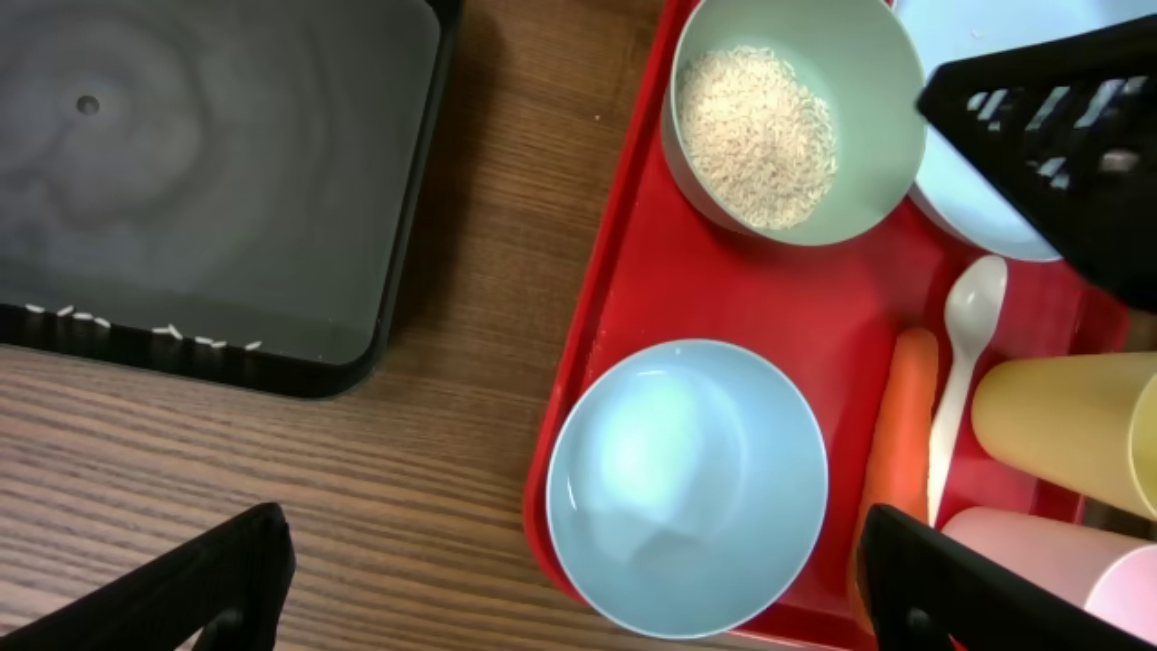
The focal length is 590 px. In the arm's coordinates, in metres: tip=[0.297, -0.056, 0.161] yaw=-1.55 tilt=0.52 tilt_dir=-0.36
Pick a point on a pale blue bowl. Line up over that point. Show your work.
Pale blue bowl: at (689, 462)
Where the gripper would land: (496, 411)
Error right in the picture ≈ 0.090 m
Error up in the picture ≈ -0.025 m
Picture right, in the arm's axes = (cos(yaw), sin(yaw)) = (cos(-1.55), sin(-1.55)) = (0.021, -1.000)
Picture up, in the arm's axes = (-sin(yaw), cos(yaw)) = (1.000, 0.021)
Move = error right × picture right + error up × picture up = 0.090 × (0.021, -1.000) + (-0.025) × (1.000, 0.021) = (-0.023, -0.091) m
New position = tip + move = (0.297, -0.056) + (-0.023, -0.091) = (0.274, -0.147) m
Distance to move = √((-0.023)² + (-0.091)²) = 0.094 m
Already lined up (within 0.02 m)? 0.094 ≥ 0.02, so no
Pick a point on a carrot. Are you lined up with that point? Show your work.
Carrot: at (897, 460)
Where the gripper would land: (496, 411)
Error right in the picture ≈ 0.190 m
Error up in the picture ≈ -0.025 m
Picture right, in the arm's axes = (cos(yaw), sin(yaw)) = (cos(-1.55), sin(-1.55)) = (0.021, -1.000)
Picture up, in the arm's axes = (-sin(yaw), cos(yaw)) = (1.000, 0.021)
Move = error right × picture right + error up × picture up = 0.190 × (0.021, -1.000) + (-0.025) × (1.000, 0.021) = (-0.021, -0.191) m
New position = tip + move = (0.297, -0.056) + (-0.021, -0.191) = (0.276, -0.247) m
Distance to move = √((-0.021)² + (-0.191)²) = 0.192 m
Lined up (within 0.02 m)? 0.192 ≥ 0.02, so no
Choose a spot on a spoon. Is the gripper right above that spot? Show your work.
Spoon: at (973, 304)
Where the gripper would land: (496, 411)
Error right in the picture ≈ 0.245 m
Error up in the picture ≈ 0.052 m
Picture right, in the arm's axes = (cos(yaw), sin(yaw)) = (cos(-1.55), sin(-1.55)) = (0.021, -1.000)
Picture up, in the arm's axes = (-sin(yaw), cos(yaw)) = (1.000, 0.021)
Move = error right × picture right + error up × picture up = 0.245 × (0.021, -1.000) + 0.052 × (1.000, 0.021) = (0.057, -0.244) m
New position = tip + move = (0.297, -0.056) + (0.057, -0.244) = (0.354, -0.300) m
Distance to move = √(0.057² + (-0.244)²) = 0.251 m
Lined up (within 0.02 m)? 0.251 ≥ 0.02, so no
